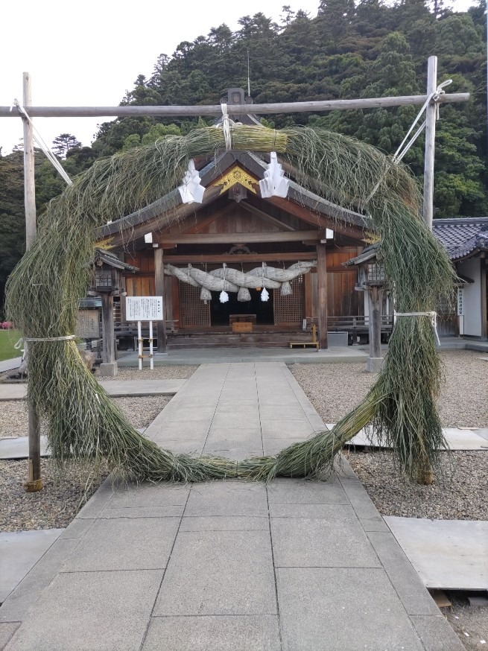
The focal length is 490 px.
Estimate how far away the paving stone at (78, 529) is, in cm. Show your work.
Endpoints: (58, 537), (94, 519)
Actual size ~ 26.6 cm
Size in pixels = sqrt((94 - 58)**2 + (537 - 519)**2) = 40 px
Depth = focal length * actual size / size in pixels = 490 * 26.6 / 40 = 325.9 cm
